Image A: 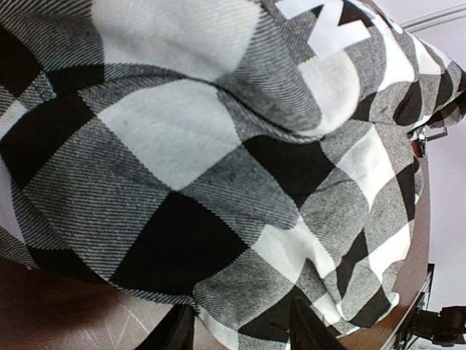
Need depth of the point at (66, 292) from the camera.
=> 90 millimeters
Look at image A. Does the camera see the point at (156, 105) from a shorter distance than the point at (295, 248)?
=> yes
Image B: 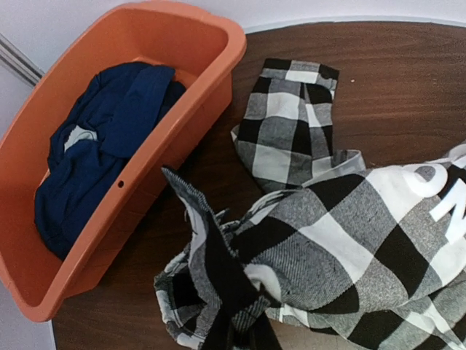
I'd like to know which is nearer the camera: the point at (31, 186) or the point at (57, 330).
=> the point at (57, 330)
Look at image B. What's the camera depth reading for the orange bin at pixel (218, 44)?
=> 234 millimeters
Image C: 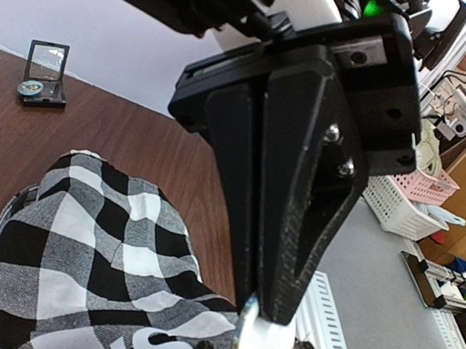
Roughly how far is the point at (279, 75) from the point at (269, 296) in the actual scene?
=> 68 millimeters
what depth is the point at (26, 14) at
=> 472 millimeters
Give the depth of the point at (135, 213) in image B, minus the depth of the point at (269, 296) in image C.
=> 160 millimeters
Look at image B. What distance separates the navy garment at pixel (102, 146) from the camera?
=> 261 millimeters
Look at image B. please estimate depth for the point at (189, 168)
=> 291 millimeters
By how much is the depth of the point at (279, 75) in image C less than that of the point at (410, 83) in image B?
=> 179 millimeters
